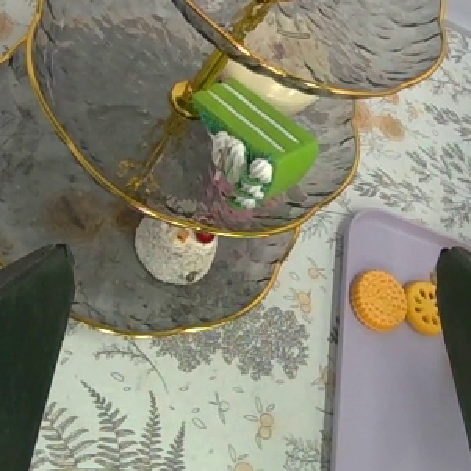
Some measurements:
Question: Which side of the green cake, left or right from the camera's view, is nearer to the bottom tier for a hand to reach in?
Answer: left

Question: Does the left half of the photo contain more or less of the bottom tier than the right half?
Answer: more

